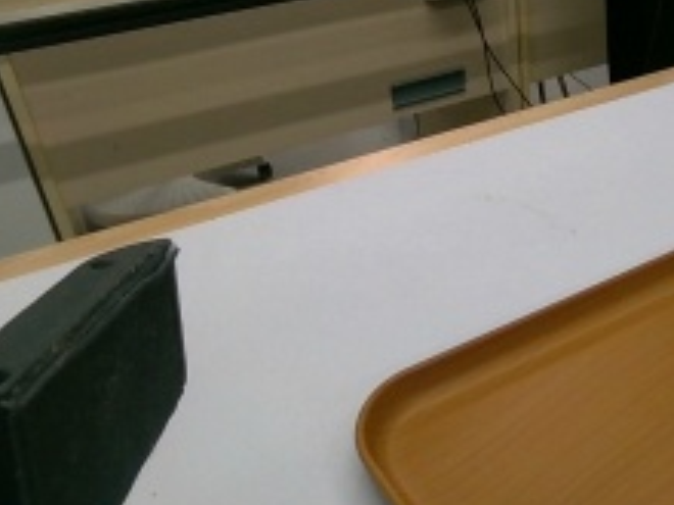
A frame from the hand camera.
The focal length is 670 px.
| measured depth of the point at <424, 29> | 1.53 metres. |
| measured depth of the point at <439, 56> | 1.58 metres. |
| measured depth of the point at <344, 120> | 1.56 metres. |
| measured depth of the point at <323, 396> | 0.26 metres. |
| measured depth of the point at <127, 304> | 0.08 metres. |
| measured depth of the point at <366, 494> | 0.21 metres. |
